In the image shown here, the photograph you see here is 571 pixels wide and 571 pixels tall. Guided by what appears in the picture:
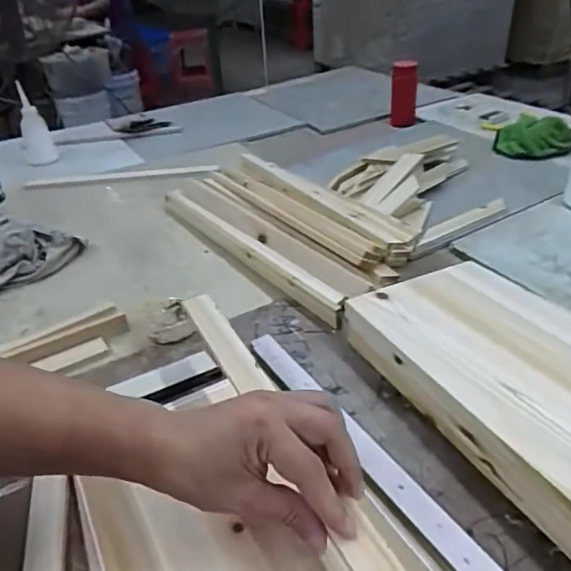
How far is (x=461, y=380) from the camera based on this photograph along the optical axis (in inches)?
18.24

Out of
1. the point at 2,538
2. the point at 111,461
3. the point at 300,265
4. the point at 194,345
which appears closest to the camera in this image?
the point at 111,461

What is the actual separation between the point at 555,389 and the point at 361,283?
0.23 metres

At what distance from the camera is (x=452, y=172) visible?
2.965 ft

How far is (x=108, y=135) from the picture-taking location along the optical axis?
1308 mm

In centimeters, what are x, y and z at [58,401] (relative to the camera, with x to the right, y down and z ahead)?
(-15.5, 7.9, 35.7)

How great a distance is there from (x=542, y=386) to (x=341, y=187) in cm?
48.0

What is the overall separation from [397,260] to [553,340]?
0.698 feet

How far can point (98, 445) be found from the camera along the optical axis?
349mm

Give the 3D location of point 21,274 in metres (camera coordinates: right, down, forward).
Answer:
(-0.377, -0.016, 0.740)

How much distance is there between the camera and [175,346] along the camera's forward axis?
599 millimetres

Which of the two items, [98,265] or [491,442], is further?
[98,265]

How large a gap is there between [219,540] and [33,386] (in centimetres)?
17.6

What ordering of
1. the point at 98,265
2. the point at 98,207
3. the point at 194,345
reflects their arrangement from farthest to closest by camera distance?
1. the point at 98,207
2. the point at 98,265
3. the point at 194,345

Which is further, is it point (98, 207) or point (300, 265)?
point (98, 207)

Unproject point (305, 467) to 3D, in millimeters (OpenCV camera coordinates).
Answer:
(13, 117, 339)

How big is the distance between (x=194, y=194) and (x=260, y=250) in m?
0.23

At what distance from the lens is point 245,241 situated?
771 mm

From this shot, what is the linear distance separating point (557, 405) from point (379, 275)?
24.8 centimetres

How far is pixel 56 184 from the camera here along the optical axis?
104.0cm

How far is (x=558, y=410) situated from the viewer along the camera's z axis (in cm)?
43.7

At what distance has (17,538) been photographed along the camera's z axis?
1.345ft

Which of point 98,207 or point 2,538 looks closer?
point 2,538
